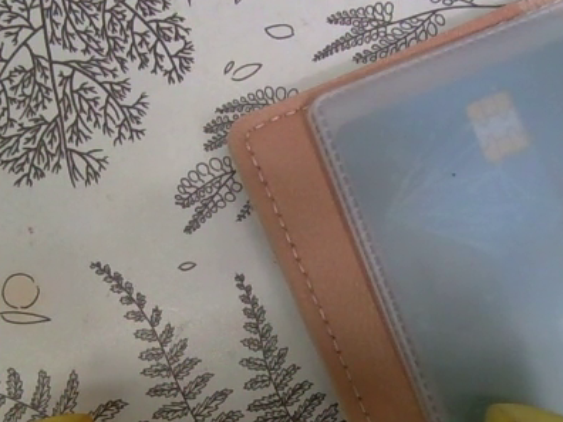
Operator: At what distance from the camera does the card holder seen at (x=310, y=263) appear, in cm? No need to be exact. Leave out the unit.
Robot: 10
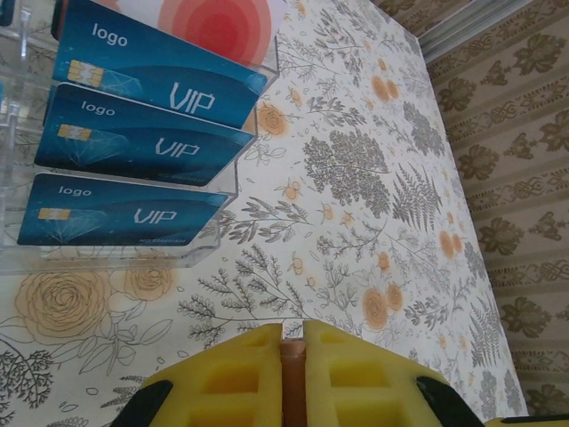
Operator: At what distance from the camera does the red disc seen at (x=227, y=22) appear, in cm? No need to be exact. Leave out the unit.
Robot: 15
